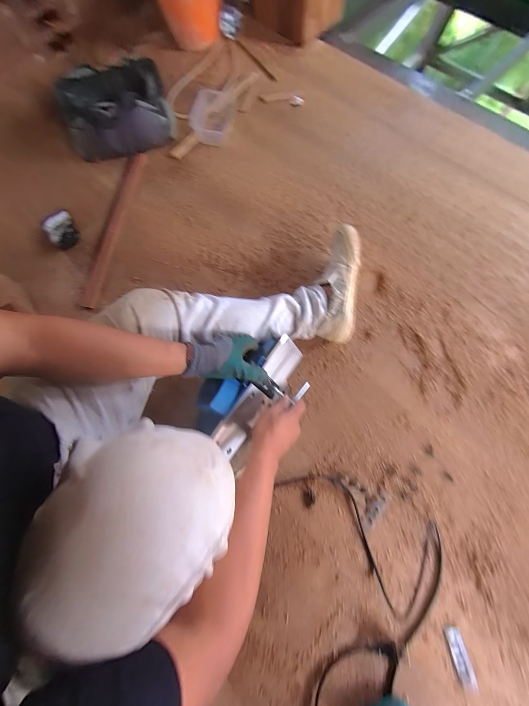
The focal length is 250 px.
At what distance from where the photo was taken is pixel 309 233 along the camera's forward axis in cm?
71.4

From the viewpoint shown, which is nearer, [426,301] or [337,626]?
[337,626]

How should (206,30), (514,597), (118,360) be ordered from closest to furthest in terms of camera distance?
(118,360) → (514,597) → (206,30)

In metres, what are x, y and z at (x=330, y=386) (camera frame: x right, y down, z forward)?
(0.157, 0.080, 0.604)

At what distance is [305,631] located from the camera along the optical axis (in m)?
0.485

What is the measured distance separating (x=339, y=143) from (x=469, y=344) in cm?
70.5

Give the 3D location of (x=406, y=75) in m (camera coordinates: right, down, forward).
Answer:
(0.480, -0.941, 0.862)

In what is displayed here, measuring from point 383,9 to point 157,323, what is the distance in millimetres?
1575

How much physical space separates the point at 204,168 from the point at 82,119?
350 mm

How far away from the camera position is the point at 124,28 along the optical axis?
34.29 inches

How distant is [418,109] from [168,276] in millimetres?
925

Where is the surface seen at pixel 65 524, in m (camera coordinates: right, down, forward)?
(-0.132, 0.114, 0.169)

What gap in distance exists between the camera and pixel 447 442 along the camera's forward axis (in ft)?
1.822

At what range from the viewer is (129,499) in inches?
6.60

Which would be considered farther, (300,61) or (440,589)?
(300,61)

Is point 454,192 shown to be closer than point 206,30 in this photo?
Yes

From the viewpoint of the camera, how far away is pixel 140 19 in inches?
33.53

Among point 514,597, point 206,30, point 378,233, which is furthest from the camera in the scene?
point 206,30

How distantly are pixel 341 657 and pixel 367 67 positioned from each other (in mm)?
1542

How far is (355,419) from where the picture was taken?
1.921 ft

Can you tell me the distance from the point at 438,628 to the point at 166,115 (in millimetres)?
1411

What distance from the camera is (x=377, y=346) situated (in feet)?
2.052

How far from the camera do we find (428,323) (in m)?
0.630
